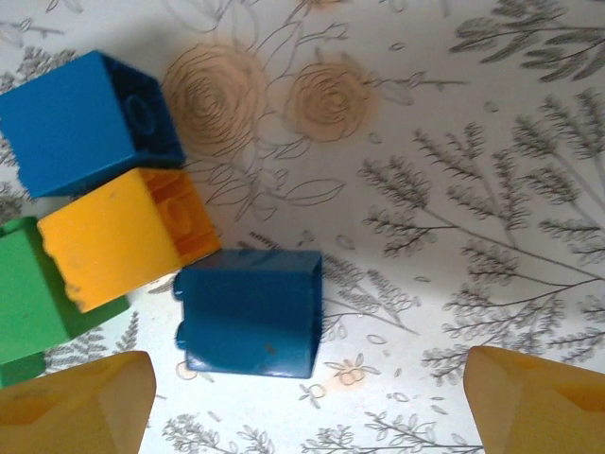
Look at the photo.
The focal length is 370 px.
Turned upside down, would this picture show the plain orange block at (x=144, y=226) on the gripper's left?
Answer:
No
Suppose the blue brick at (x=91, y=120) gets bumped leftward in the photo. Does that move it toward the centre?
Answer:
No
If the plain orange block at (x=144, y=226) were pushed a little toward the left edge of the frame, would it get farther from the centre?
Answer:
Yes
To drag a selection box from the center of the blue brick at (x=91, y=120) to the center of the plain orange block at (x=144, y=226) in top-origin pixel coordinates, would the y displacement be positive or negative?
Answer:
Positive
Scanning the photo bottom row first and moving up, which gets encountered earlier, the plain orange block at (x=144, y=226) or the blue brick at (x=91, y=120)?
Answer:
The plain orange block
